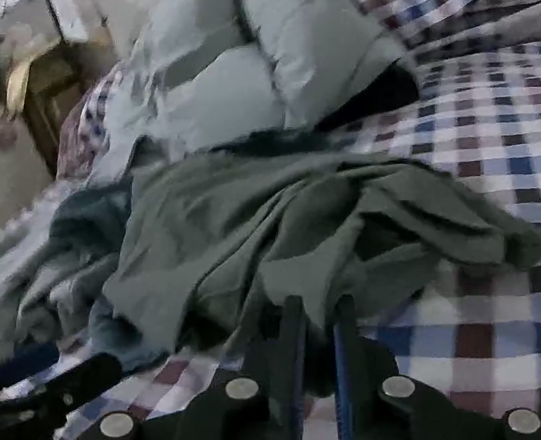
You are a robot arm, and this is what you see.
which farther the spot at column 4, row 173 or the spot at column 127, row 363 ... The spot at column 4, row 173
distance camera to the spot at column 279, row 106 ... 46.7 centimetres
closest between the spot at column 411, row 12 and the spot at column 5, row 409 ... The spot at column 5, row 409
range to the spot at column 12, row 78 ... 128.6 centimetres
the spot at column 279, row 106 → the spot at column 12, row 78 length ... 136.9 centimetres
